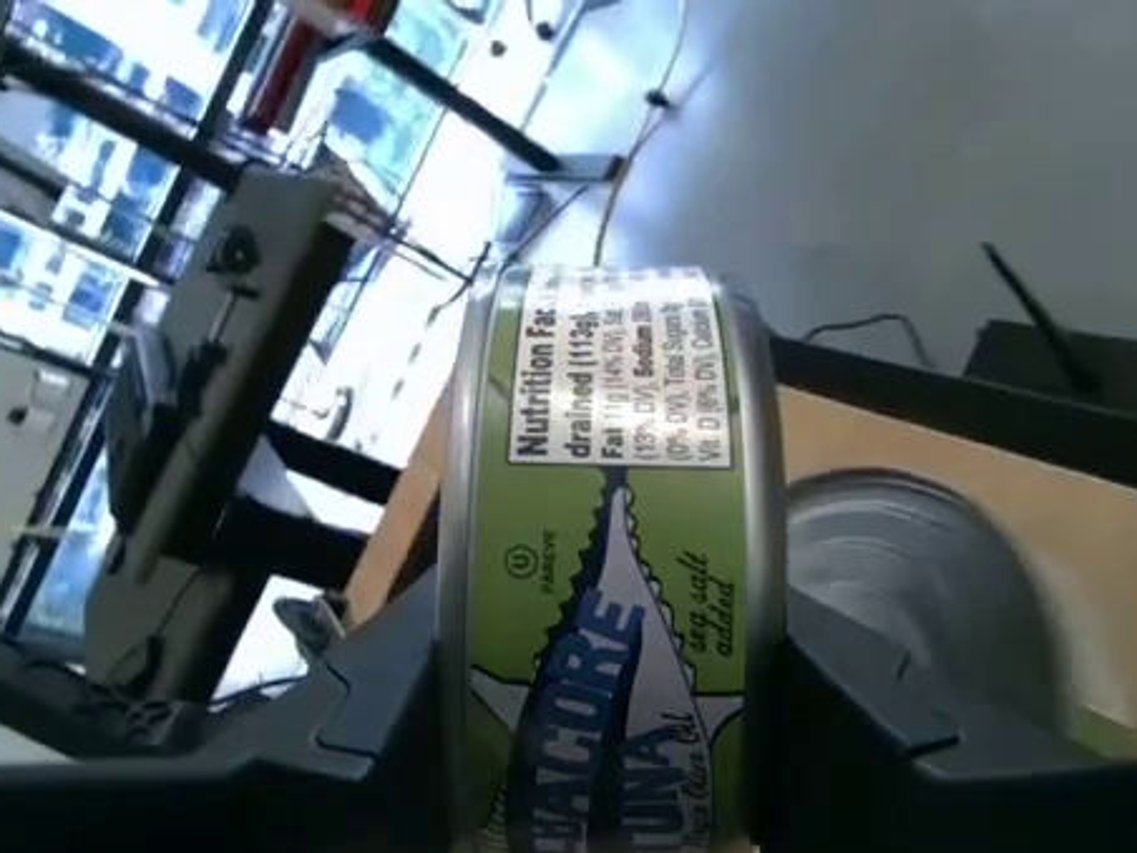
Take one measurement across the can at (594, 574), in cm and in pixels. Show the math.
Physical size: about 3.3 cm
Opposite edges: (441, 574), (781, 574)
Size in pixels = 781 - 441 = 340 px
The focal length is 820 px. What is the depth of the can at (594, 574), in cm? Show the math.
Distance from the camera = focal length * physical size / size in pixels = 820 * 3.3 / 340 = 8.0 cm
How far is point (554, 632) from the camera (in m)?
0.08
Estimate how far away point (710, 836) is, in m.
0.08
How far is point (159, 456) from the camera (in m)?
0.87
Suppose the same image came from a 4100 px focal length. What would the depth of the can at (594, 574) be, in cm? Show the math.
Distance from the camera = focal length * physical size / size in pixels = 4100 * 3.3 / 340 = 39.8 cm
